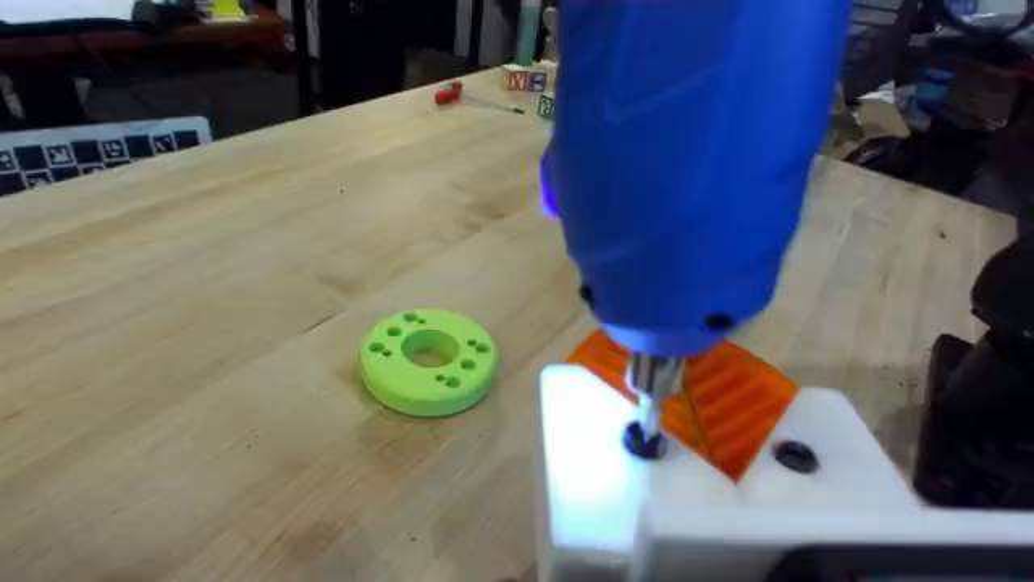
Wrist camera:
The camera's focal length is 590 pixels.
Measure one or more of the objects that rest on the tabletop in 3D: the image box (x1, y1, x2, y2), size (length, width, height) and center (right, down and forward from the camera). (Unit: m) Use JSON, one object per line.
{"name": "green round disc", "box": [360, 309, 498, 417], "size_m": [0.086, 0.081, 0.021], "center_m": [-0.058, 0.050, 0.386]}

